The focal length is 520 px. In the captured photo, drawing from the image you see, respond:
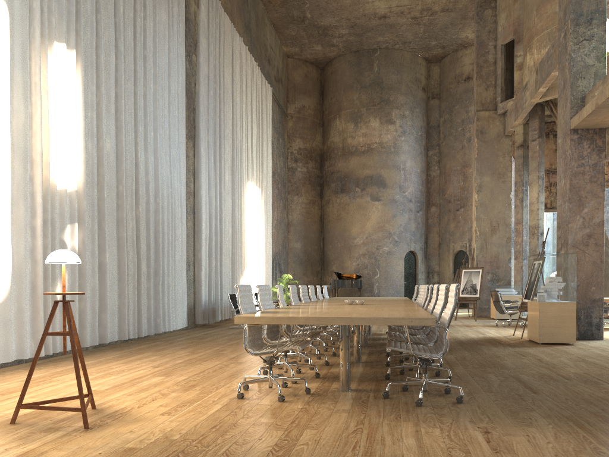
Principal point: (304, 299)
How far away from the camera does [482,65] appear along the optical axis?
649 inches

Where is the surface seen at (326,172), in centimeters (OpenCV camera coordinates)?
(104, -608, 2503)

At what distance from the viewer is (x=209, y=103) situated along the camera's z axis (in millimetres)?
13352

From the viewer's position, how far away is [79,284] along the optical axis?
7872 mm

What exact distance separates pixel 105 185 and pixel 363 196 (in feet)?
53.9

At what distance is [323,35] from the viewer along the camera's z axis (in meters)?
22.0

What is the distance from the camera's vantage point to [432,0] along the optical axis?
63.6ft

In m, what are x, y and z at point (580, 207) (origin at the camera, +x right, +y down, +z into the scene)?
(5.05, -1.67, 9.56)

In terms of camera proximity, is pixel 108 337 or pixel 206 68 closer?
pixel 108 337

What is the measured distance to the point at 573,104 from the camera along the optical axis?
375 inches

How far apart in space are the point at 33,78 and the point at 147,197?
10.9 ft

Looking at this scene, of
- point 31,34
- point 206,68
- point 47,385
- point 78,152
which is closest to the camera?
point 47,385

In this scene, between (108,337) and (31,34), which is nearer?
(31,34)

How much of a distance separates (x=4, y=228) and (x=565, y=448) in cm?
631

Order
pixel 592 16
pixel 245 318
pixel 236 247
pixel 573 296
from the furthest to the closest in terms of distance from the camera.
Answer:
pixel 573 296 → pixel 236 247 → pixel 592 16 → pixel 245 318

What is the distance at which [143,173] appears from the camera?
9.79 m

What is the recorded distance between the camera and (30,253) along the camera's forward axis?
269 inches

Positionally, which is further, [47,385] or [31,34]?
[31,34]

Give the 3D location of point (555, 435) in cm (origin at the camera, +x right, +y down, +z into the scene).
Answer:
(168, 91, 349)

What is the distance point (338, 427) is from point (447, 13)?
21145 mm

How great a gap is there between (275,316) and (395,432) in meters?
1.32

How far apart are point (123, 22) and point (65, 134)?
3.01m

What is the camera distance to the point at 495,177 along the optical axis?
16397mm
